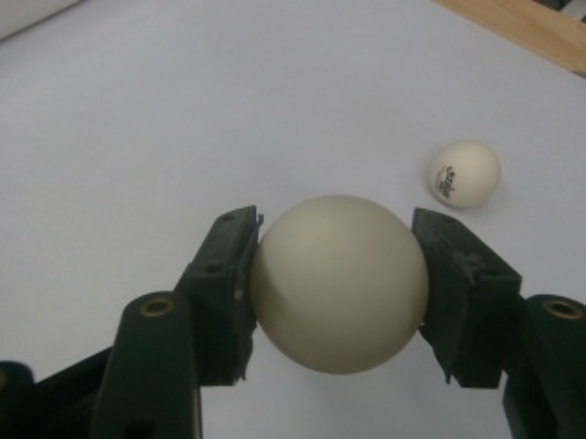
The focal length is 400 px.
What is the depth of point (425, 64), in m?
0.313
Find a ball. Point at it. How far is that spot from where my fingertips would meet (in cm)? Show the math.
Where the fingertips would meet: at (325, 242), depth ~ 11.2 cm
Ball: at (466, 169), depth ~ 22.1 cm
Forward = object depth - fingertip depth = 22.1 - 11.2 = 10.9 cm
Right of the fingertips ~ 8.7 cm
Down from the fingertips ~ -3.4 cm
Straight-line distance = sqrt(forward**2 + right**2 + down**2) = sqrt(10.9**2 + 8.7**2 + (-3.4)**2) = 14.4 cm
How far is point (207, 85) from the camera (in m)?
0.305
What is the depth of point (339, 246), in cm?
7.0
